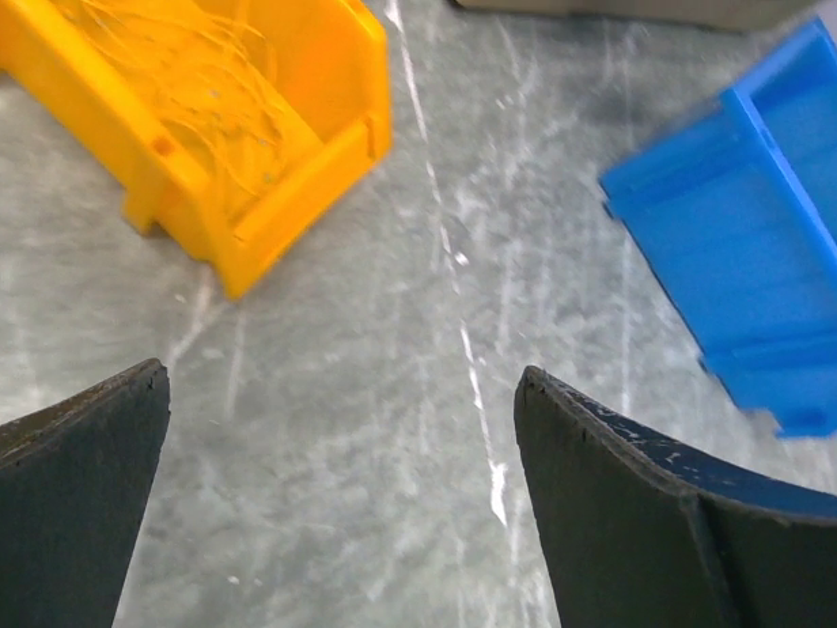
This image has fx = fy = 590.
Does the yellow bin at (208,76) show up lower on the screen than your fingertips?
No.

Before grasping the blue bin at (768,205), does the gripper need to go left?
no

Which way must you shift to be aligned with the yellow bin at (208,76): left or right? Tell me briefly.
From what I can see, left.

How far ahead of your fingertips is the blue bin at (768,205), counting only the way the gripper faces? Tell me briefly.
Estimated 18.2 cm.

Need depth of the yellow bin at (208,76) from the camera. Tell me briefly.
29.8 cm from the camera.

